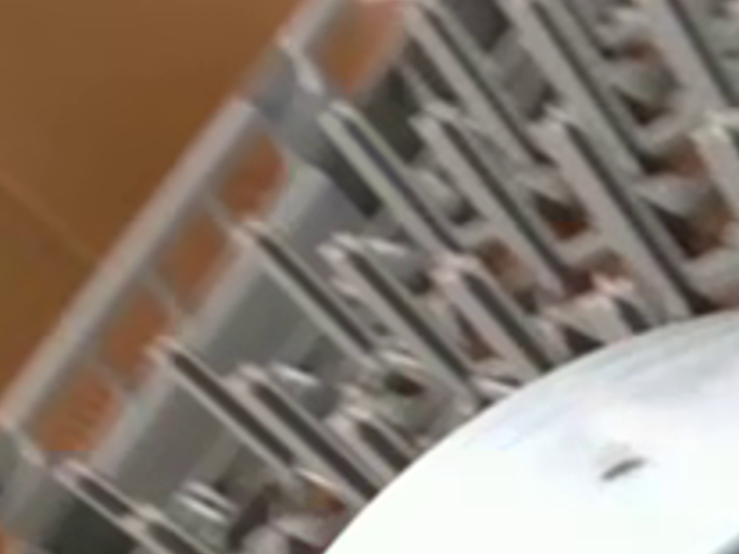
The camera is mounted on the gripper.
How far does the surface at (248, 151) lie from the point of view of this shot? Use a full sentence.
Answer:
Along the camera's viewing axis, the surface at (248, 151) is 47.0 cm out.
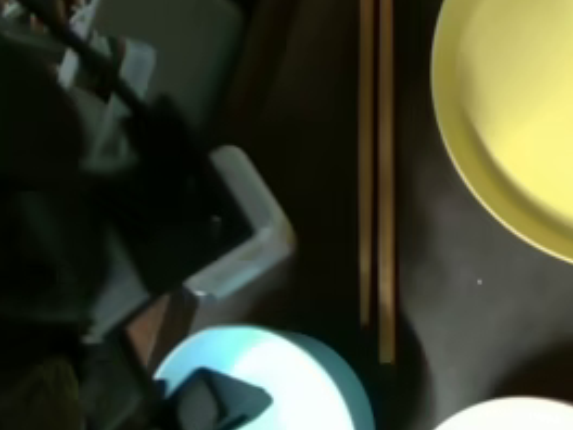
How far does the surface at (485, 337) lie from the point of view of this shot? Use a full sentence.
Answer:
Along the camera's viewing axis, the surface at (485, 337) is 33.1 cm out.
